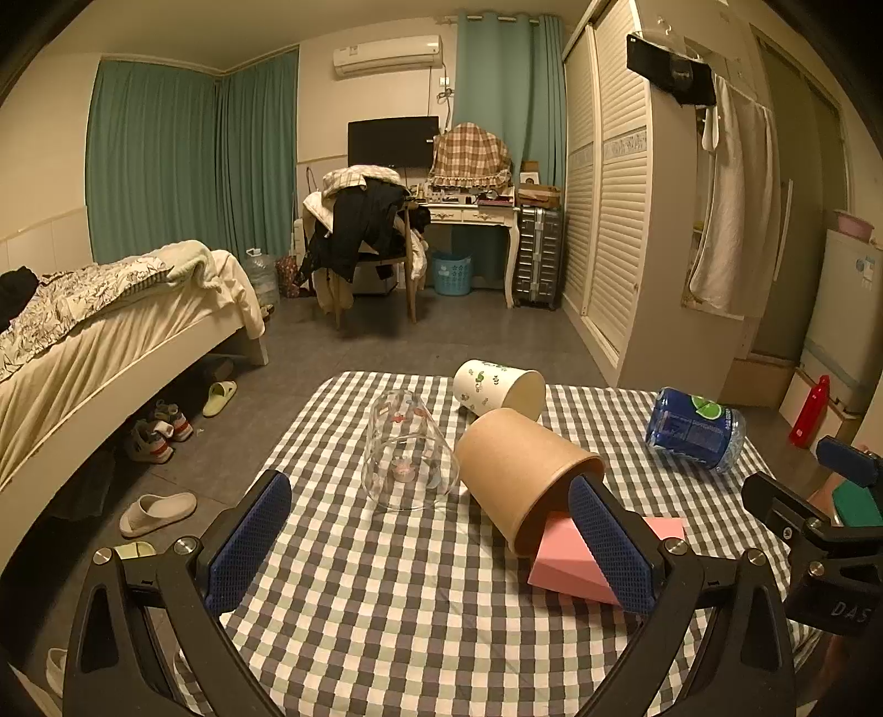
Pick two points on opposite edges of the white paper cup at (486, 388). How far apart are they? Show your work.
Real size: about 9.9 cm
Edge pixels: (454, 382), (545, 400)
Size in pixels = sqrt((545 - 454)^2 + (400 - 382)^2) = 93 px
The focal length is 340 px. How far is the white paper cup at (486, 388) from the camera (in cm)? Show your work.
Depth = focal length * real size / size in pixels = 340 * 9.9 / 93 = 36.2 cm
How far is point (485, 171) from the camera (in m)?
2.130
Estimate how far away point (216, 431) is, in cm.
111.8
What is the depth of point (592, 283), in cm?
176.2
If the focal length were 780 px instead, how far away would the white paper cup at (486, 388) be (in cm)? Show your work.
Depth = focal length * real size / size in pixels = 780 * 9.9 / 93 = 83.0 cm
